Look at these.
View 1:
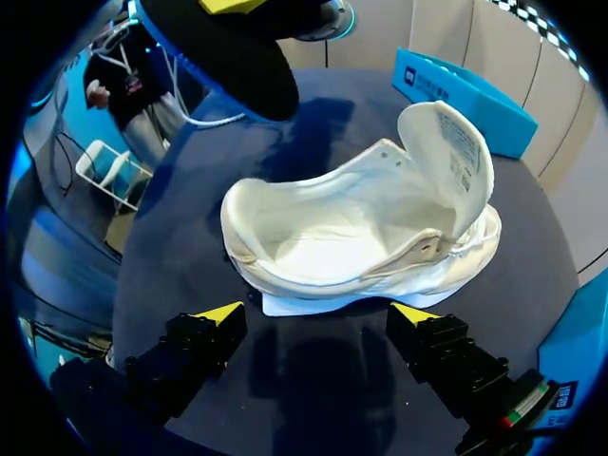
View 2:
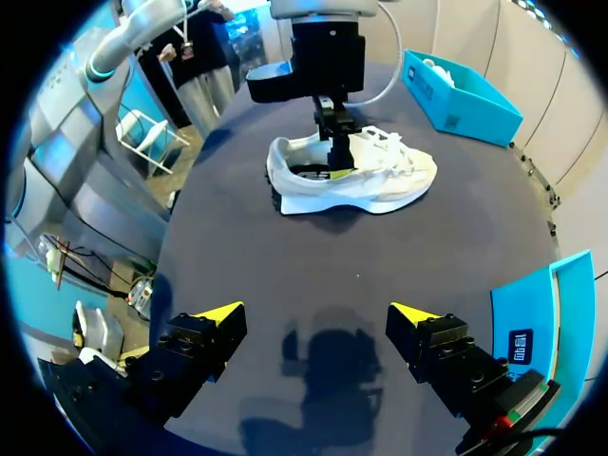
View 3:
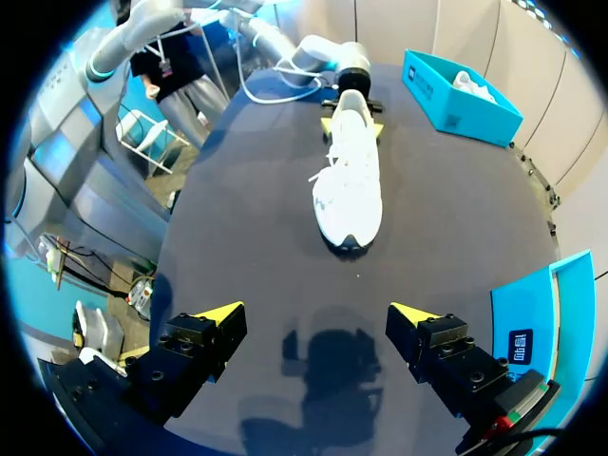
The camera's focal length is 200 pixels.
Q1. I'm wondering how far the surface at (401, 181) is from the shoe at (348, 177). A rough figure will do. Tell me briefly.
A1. Approximately 151 mm.

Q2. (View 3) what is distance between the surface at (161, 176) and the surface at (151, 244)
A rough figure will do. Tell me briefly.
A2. Roughly 1651 mm in a straight line.

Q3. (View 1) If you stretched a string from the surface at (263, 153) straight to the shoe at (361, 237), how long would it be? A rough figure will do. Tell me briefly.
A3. ~220 mm

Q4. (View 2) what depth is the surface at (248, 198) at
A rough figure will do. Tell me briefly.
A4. About 363 mm.

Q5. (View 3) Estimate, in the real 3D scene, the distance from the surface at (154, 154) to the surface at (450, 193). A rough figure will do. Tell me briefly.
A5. Straight line: 2719 mm.

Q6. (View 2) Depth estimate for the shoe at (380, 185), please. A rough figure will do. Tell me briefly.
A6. 282 mm, roughly.

